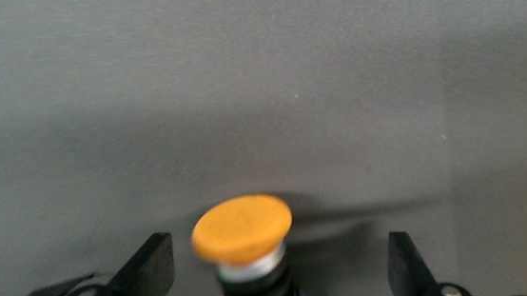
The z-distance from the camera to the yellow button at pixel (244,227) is 0.145 m.
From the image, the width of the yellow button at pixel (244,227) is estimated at 0.040 m.
